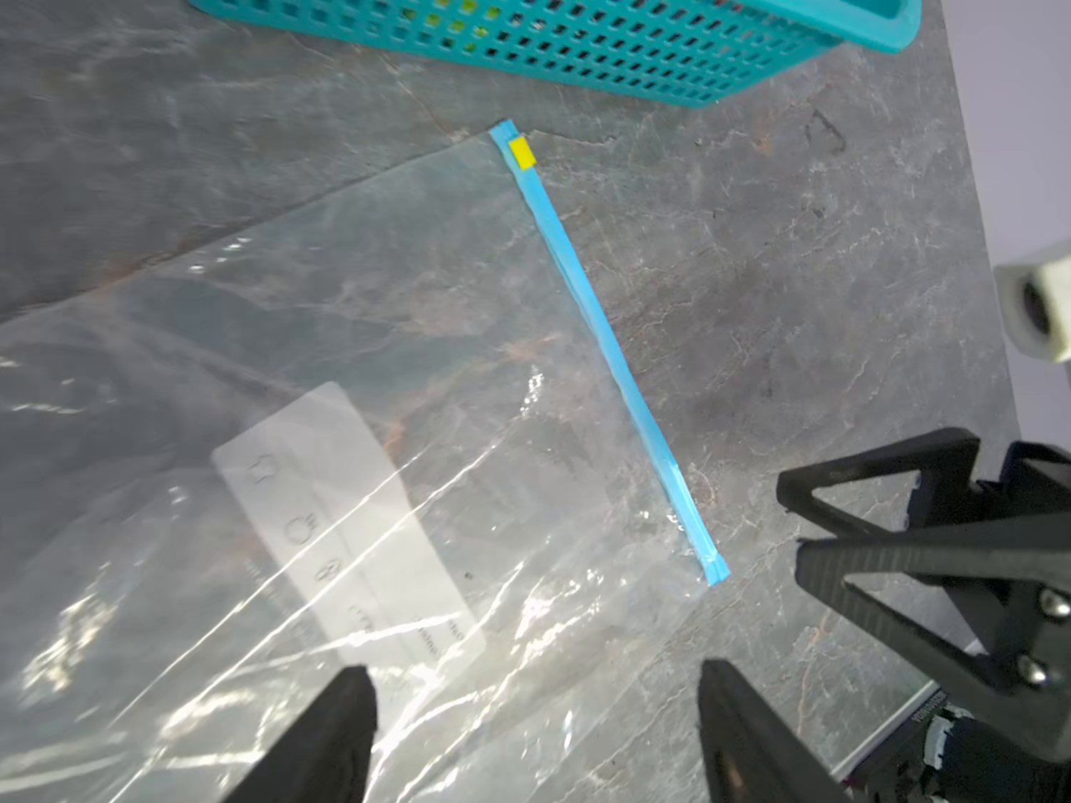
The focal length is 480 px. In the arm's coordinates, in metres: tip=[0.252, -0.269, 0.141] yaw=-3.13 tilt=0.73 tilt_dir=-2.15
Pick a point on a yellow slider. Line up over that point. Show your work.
Yellow slider: at (521, 154)
Where the gripper would land: (391, 582)
Error right in the image ≈ 0.058 m
Error up in the image ≈ 0.198 m
Image right, in the arm's axes = (cos(yaw), sin(yaw)) = (cos(-3.13), sin(-3.13)) = (-1.000, -0.012)
Image up, in the arm's axes = (-sin(yaw), cos(yaw)) = (0.012, -1.000)
Move = error right × image right + error up × image up = 0.058 × (-1.000, -0.012) + 0.198 × (0.012, -1.000) = (-0.056, -0.199) m
New position = tip + move = (0.252, -0.269) + (-0.056, -0.199) = (0.196, -0.468) m
Length of the move = √((-0.056)² + (-0.199)²) = 0.207 m
Lined up before moving (within 0.02 m)? 0.207 ≥ 0.02, so no
